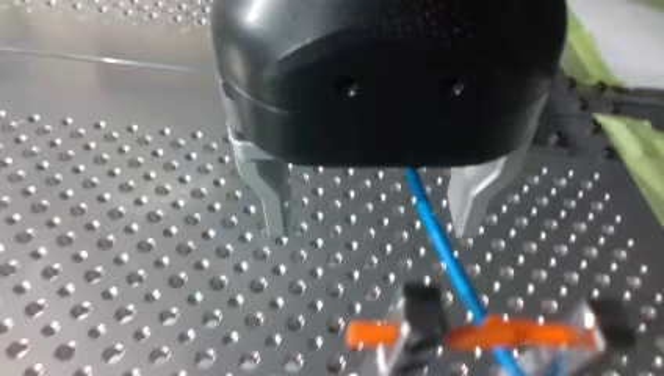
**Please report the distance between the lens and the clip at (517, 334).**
Roughly 0.065 metres

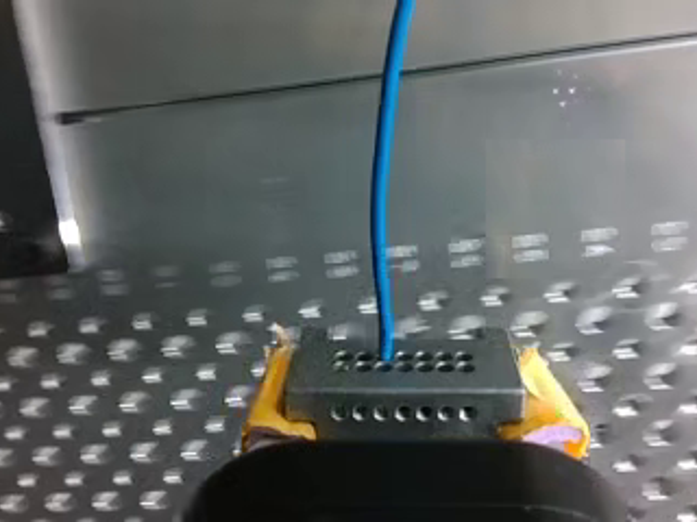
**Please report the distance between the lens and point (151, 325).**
Roughly 0.231 metres

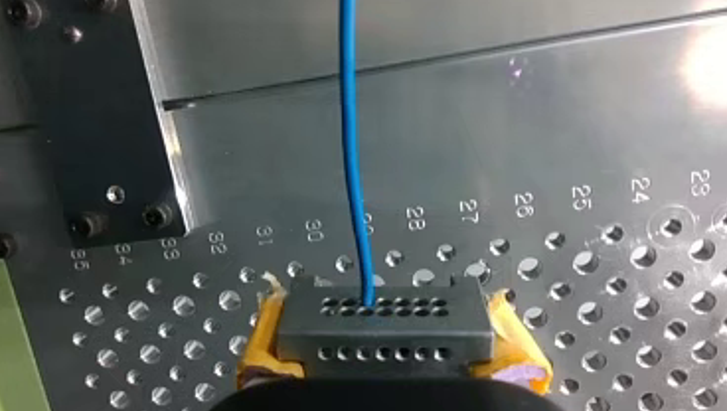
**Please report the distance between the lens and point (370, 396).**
Roughly 0.080 metres

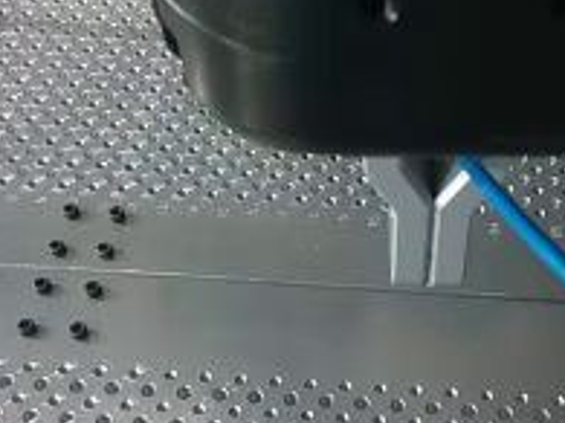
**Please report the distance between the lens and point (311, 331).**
Roughly 0.521 metres

